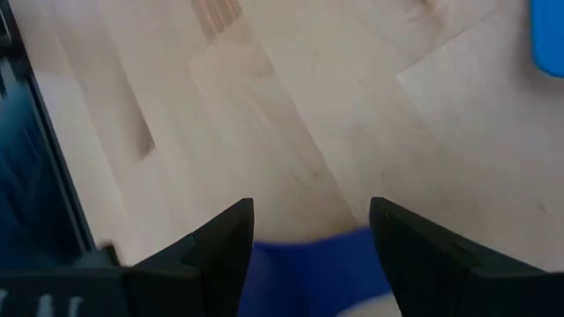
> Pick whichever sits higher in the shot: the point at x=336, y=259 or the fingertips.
The fingertips are higher in the shot.
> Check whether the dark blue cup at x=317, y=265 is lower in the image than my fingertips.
Yes.
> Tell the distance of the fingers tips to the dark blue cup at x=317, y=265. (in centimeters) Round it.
Around 5 cm to the dark blue cup at x=317, y=265.
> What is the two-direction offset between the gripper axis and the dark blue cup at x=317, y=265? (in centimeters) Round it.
Aligning the claw with the dark blue cup at x=317, y=265 in the gripper's frame takes 1 cm right and 4 cm down.
